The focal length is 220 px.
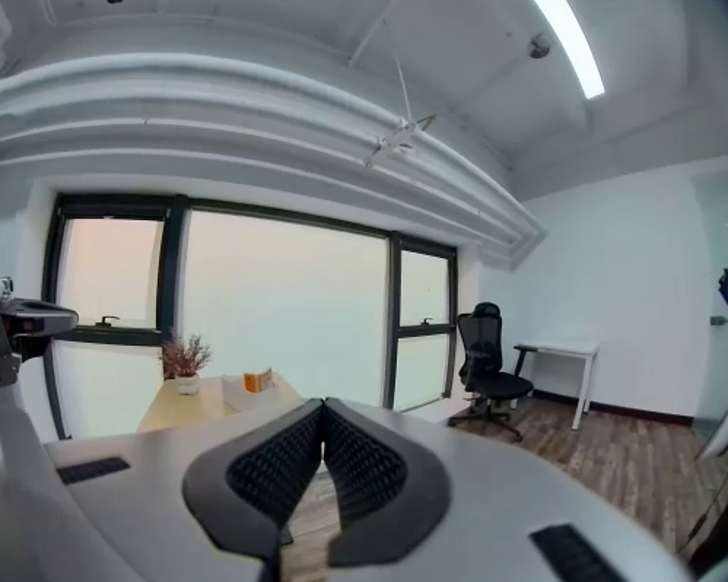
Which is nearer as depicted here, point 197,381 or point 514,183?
point 197,381

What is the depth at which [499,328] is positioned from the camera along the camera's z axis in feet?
6.74

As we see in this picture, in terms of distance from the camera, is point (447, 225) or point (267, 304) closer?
point (267, 304)

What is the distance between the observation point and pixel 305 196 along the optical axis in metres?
1.22

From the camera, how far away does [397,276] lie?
1929mm

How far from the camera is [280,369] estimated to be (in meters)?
1.42

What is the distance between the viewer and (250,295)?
4.337 feet

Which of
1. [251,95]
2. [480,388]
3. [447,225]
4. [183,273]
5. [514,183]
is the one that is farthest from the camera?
[514,183]

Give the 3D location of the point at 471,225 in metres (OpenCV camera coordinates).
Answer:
(1.122, -0.668, 2.162)

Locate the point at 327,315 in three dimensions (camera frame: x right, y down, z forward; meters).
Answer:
(-0.272, 0.188, 1.629)

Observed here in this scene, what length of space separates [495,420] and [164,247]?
115.06 inches

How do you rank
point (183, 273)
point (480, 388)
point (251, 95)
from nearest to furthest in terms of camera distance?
point (251, 95) → point (183, 273) → point (480, 388)

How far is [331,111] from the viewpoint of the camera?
31.97 inches

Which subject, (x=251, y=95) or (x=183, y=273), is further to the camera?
(x=183, y=273)

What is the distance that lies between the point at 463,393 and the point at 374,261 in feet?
5.64

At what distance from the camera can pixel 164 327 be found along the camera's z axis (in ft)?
3.13

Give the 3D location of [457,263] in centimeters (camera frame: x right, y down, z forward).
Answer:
(104.4, -30.6, 240.6)

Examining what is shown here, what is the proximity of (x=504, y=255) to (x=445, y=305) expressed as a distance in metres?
1.12

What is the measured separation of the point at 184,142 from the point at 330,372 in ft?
5.99

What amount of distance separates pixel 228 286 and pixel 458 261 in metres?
2.26

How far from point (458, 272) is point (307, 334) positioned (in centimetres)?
177.1

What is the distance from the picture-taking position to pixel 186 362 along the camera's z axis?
68.8cm

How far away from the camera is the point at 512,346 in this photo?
2.74 m
